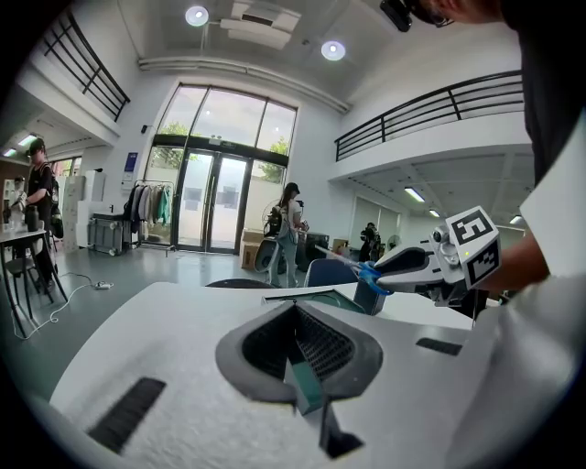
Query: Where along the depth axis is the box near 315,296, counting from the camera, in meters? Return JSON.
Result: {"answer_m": 0.398}
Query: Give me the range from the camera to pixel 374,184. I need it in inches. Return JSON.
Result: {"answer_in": 159.7}
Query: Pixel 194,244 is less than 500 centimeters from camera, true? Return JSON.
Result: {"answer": true}
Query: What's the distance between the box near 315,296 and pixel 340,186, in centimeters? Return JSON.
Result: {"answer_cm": 428.9}
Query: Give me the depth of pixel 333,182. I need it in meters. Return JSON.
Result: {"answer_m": 3.985}
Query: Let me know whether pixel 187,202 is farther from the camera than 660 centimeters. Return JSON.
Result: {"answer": false}
